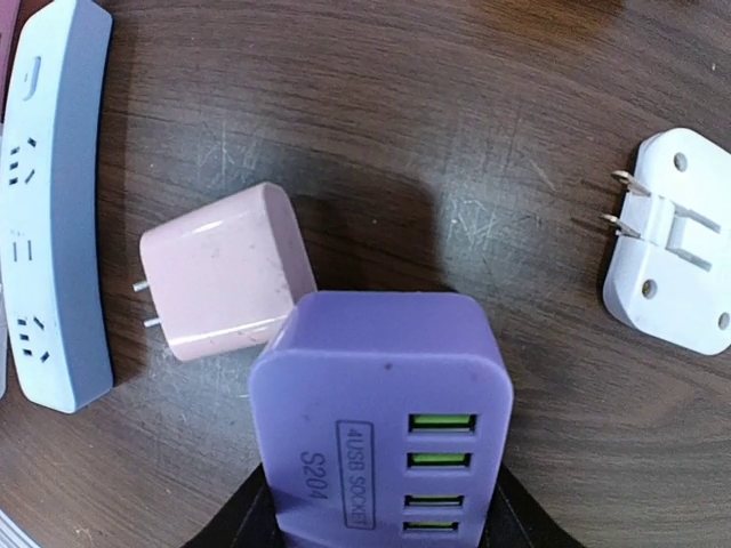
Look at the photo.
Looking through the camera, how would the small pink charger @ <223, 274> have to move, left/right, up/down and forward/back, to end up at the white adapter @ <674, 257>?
right: 12.8 cm, up: 0.5 cm, back: 0.6 cm
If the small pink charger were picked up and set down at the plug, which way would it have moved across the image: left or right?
right
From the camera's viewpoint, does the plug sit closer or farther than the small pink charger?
closer
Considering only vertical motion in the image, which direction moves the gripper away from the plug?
down
